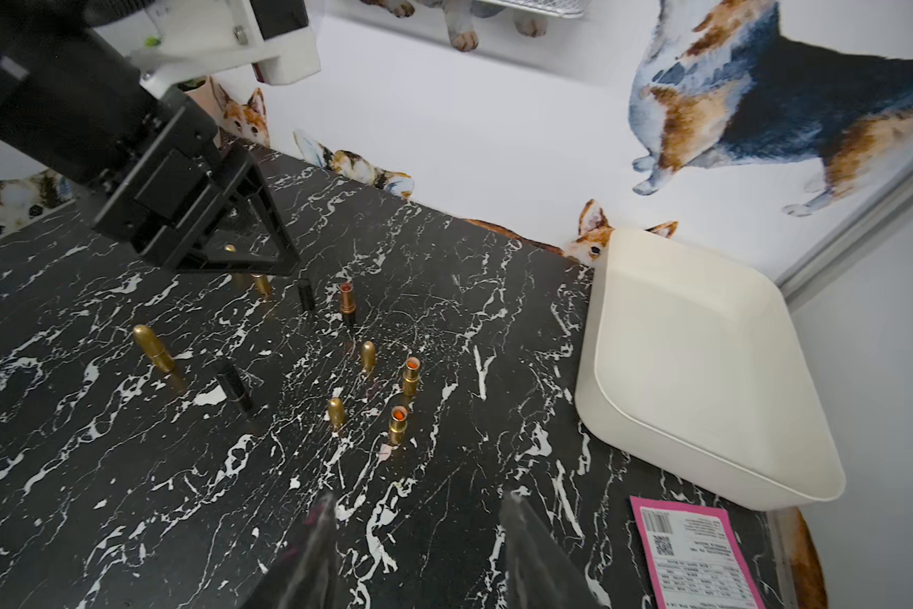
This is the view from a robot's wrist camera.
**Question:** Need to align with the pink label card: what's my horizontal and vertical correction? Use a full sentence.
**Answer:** Aiming the tool tip at the pink label card without moving forward requires 27.5 cm right and 28.4 cm down.

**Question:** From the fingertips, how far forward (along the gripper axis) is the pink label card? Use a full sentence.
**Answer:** Along the gripper's pointing direction, the pink label card lies ahead of the fingertips by 15.0 cm.

